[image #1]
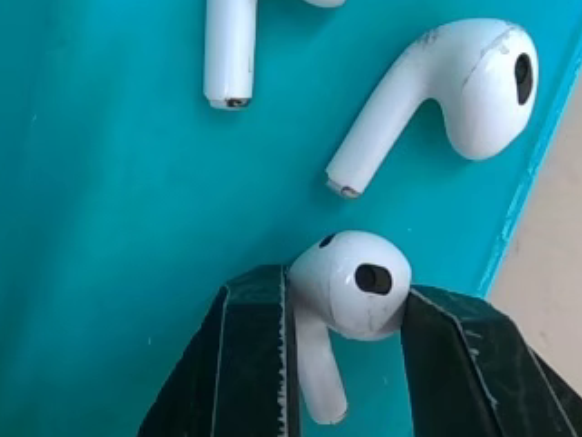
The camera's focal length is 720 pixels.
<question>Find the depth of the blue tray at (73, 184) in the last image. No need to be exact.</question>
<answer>approx. 93 mm</answer>
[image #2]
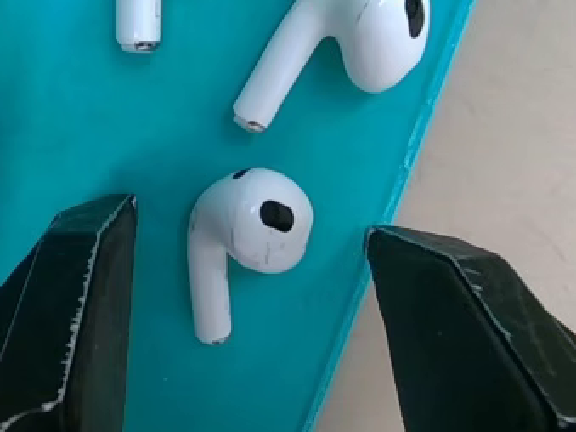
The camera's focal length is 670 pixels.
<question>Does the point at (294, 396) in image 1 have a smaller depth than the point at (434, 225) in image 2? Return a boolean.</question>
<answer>true</answer>
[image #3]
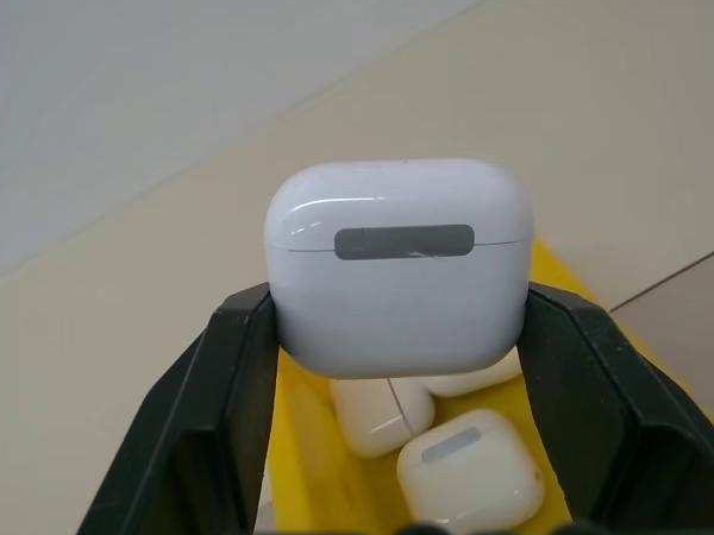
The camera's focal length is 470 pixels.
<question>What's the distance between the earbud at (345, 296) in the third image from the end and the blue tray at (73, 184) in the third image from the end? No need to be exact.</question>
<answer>approx. 38 mm</answer>
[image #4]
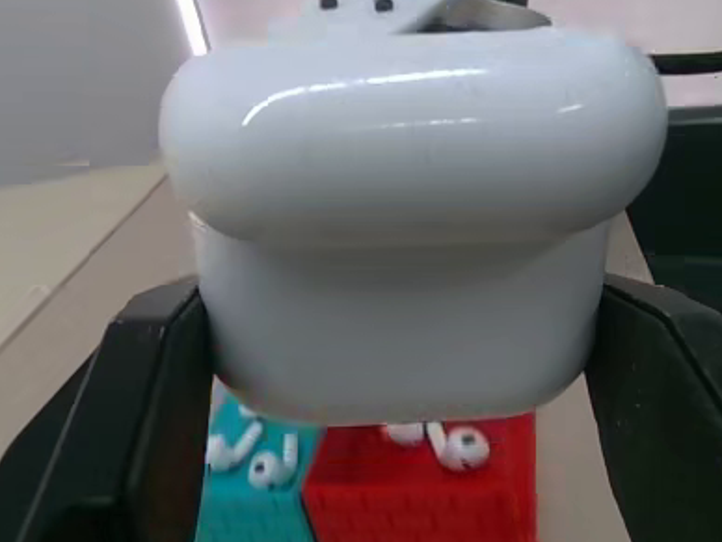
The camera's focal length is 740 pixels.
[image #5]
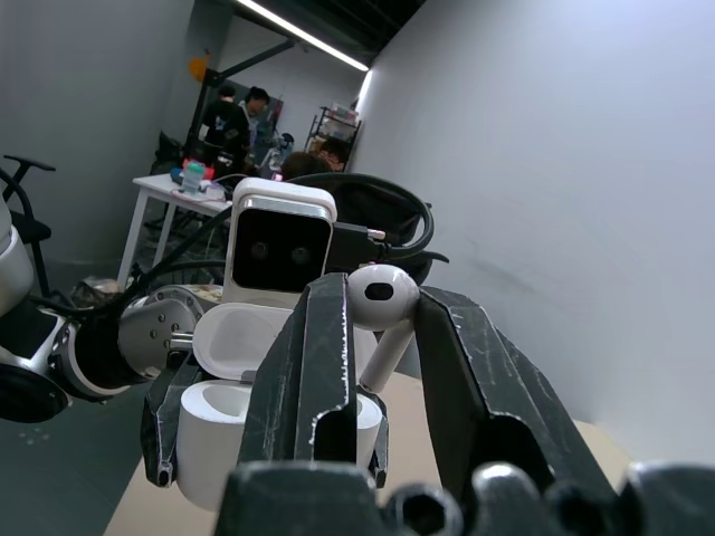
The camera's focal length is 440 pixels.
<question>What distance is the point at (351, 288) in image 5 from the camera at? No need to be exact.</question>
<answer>approx. 100 mm</answer>
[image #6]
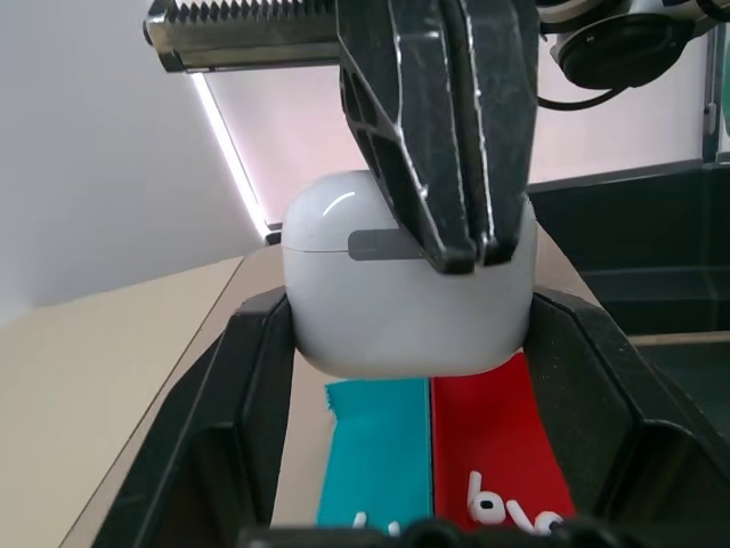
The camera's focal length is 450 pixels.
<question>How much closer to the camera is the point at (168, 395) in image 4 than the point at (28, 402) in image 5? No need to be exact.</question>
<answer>226 mm</answer>
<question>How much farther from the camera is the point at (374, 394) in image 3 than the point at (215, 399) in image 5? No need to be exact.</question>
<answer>77 mm</answer>
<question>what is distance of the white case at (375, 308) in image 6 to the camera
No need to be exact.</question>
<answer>approx. 90 mm</answer>
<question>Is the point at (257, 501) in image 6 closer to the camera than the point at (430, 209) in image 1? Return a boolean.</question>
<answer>true</answer>
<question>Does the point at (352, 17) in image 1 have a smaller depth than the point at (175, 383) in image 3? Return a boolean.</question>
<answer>false</answer>
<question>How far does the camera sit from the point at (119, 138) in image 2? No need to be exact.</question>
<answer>approx. 96 mm</answer>
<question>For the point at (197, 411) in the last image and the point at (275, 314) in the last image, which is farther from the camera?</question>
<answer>the point at (275, 314) in the last image</answer>
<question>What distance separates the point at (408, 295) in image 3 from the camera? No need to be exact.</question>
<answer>approx. 84 mm</answer>
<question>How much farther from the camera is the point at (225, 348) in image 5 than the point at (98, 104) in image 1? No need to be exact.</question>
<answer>56 mm</answer>
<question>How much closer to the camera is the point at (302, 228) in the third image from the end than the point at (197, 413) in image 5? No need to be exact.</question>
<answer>40 mm</answer>
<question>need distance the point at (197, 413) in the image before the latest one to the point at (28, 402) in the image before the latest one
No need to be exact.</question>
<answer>approx. 264 mm</answer>
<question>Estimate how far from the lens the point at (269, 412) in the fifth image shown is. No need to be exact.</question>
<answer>approx. 60 mm</answer>
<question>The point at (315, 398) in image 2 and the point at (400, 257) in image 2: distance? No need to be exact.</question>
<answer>approx. 34 mm</answer>
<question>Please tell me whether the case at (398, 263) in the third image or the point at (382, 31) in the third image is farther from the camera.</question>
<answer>the point at (382, 31) in the third image</answer>
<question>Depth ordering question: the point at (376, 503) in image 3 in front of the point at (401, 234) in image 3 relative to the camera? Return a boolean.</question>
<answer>false</answer>
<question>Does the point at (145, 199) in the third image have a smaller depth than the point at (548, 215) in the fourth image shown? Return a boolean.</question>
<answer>false</answer>
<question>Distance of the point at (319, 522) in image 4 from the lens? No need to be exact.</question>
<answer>approx. 240 mm</answer>
